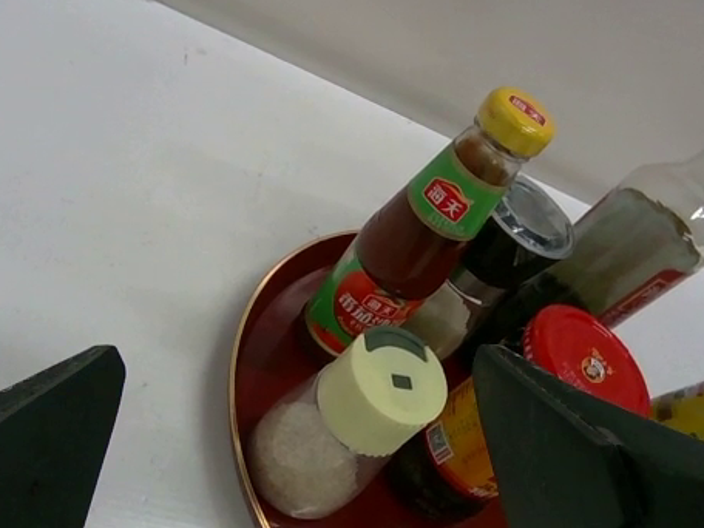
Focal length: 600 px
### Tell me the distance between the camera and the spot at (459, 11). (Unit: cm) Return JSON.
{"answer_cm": 57.3}

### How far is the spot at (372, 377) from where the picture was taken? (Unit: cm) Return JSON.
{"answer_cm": 24.2}

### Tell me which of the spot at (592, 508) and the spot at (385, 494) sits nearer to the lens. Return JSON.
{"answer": "spot at (592, 508)"}

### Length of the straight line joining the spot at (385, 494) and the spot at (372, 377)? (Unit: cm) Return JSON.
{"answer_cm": 12.5}

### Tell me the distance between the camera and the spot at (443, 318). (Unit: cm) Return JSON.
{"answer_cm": 36.8}

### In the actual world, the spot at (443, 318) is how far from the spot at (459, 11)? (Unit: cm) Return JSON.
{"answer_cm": 33.9}

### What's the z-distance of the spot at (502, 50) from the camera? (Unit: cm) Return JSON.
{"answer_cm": 60.1}

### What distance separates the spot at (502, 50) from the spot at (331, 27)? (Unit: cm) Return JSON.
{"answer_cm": 16.8}

